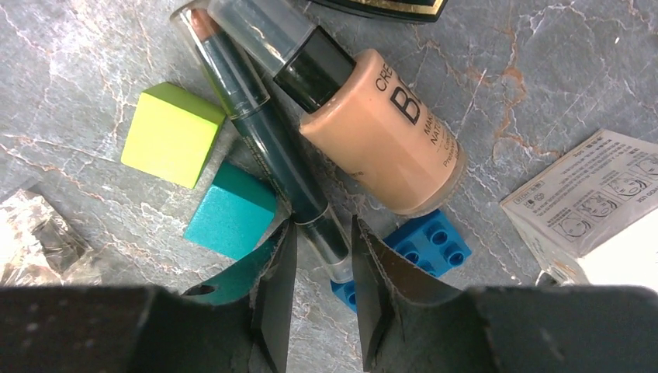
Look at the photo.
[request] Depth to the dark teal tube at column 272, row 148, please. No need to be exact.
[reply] 12 cm.
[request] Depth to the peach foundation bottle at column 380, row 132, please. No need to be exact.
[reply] 10 cm.
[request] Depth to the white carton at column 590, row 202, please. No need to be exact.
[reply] 13 cm.
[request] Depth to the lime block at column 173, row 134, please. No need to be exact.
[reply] 11 cm.
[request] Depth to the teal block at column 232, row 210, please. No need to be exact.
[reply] 12 cm.
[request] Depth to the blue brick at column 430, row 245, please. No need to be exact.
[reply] 15 cm.
